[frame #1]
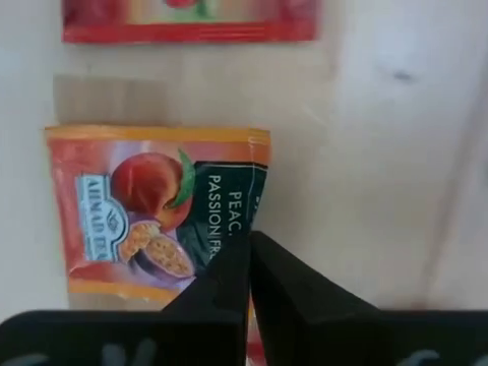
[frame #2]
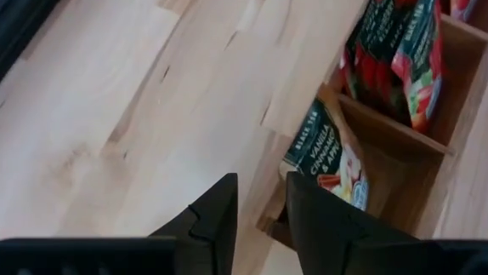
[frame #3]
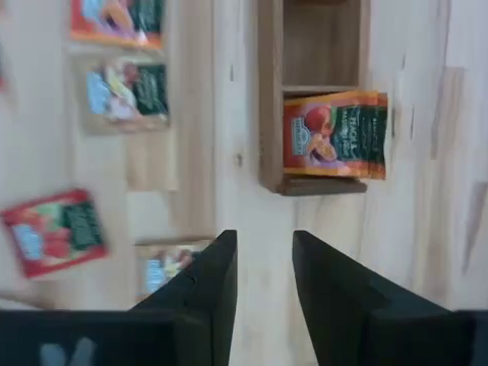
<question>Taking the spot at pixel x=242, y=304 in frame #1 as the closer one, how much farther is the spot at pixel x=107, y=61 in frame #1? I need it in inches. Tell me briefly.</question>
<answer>Close to 1.6 in.</answer>
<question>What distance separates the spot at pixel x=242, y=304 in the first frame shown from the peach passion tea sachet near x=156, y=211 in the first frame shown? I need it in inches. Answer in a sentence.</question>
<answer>I'd say 2.3 in.</answer>
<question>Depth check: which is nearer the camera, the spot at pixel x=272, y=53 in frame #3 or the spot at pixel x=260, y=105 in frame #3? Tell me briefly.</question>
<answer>Closer: the spot at pixel x=272, y=53 in frame #3</answer>
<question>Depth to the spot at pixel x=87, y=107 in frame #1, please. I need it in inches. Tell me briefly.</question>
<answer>Looks like 4.2 in.</answer>
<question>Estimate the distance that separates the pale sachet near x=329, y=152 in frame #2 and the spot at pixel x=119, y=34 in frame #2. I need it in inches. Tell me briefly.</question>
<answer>About 7.1 in apart.</answer>
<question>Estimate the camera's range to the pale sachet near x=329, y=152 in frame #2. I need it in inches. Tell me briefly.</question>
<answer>About 5.2 in from the camera.</answer>
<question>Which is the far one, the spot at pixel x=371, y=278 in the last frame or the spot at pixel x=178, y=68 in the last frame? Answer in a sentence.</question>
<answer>My answer is the spot at pixel x=178, y=68 in the last frame.</answer>
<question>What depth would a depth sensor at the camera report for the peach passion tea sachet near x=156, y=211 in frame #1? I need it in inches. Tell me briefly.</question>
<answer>Maybe 4.3 in.</answer>
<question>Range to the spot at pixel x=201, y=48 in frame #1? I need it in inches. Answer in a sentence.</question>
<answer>I'd estimate 3.9 in.</answer>
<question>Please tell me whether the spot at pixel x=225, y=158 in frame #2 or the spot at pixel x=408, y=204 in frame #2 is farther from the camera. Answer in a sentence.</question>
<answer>The spot at pixel x=225, y=158 in frame #2 is deeper.</answer>
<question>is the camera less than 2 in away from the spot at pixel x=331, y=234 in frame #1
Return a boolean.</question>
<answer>false</answer>
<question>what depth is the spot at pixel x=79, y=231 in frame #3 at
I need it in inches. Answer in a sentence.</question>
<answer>The spot at pixel x=79, y=231 in frame #3 sits about 11.2 in away.</answer>
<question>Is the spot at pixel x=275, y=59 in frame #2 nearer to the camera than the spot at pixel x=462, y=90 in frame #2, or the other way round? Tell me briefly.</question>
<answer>Closer: the spot at pixel x=462, y=90 in frame #2</answer>
